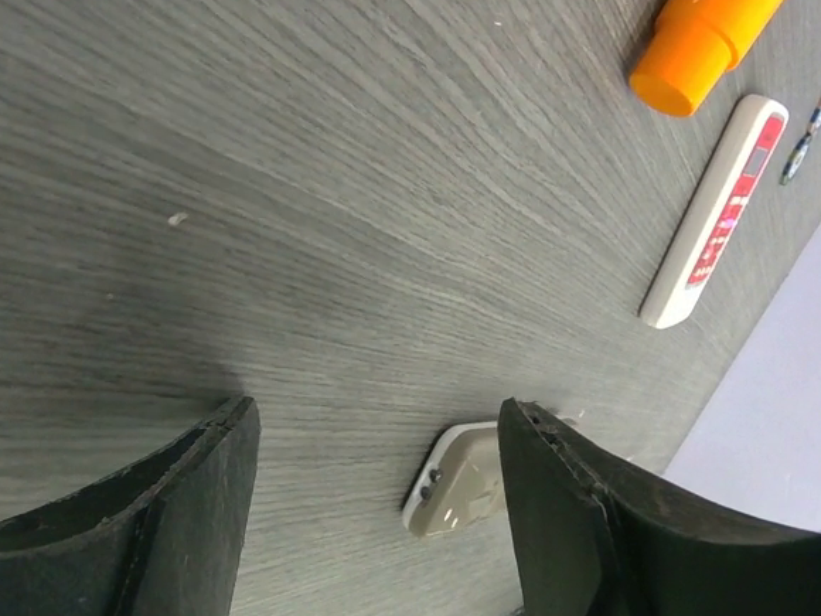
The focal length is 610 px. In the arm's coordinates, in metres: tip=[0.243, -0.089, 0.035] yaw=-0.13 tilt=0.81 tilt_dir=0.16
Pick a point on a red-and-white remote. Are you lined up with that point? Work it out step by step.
Red-and-white remote: at (755, 128)
Where the gripper would land if lowered straight down: (317, 358)
Offset right in the image ≈ 0.269 m
Offset up in the image ≈ -0.001 m
Image right, in the arm's axes = (cos(yaw), sin(yaw)) = (cos(-0.13), sin(-0.13)) = (0.992, -0.130)
Image up, in the arm's axes = (-sin(yaw), cos(yaw)) = (0.130, 0.992)
Move = offset right · image right + offset up · image up = 0.269 · (0.992, -0.130) + (-0.001) · (0.130, 0.992) = (0.267, -0.036) m
New position = tip + move = (0.243, -0.089) + (0.267, -0.036) = (0.510, -0.125) m
Length of the move = √(0.267² + (-0.036)²) = 0.269 m
Lined up (within 0.02 m)? 0.269 ≥ 0.02, so no
